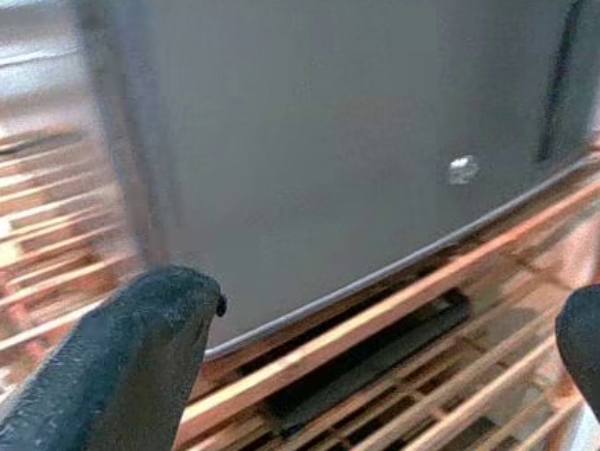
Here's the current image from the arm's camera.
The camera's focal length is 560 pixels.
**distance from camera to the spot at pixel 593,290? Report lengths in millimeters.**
Roughly 96mm from the viewpoint.

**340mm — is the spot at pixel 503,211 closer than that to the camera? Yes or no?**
No.

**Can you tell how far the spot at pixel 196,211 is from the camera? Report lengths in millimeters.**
Roughly 269mm from the viewpoint.

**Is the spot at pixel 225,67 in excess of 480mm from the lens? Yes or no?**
No.

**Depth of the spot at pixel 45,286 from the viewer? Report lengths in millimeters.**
405mm.

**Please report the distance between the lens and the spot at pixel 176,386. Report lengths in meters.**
Depth: 0.085m.

